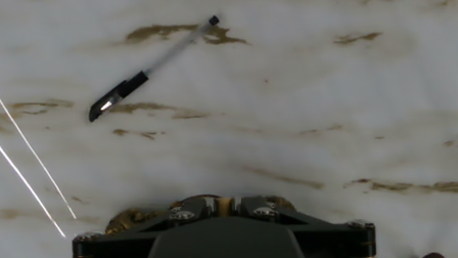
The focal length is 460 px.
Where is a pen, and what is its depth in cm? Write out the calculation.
Position in the image: (126, 88)
Opposite edges: (89, 115), (217, 18)
Span in pixels = √((217 - 89)² + (115 - 18)²) = 161 px
Actual span ≈ 14.8 cm
Depth = focal length · actual span / span in pixels = 460 · 14.8 / 161 = 42.3 cm
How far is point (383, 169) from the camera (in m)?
0.465
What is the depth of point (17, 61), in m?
0.416
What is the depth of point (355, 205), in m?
0.471
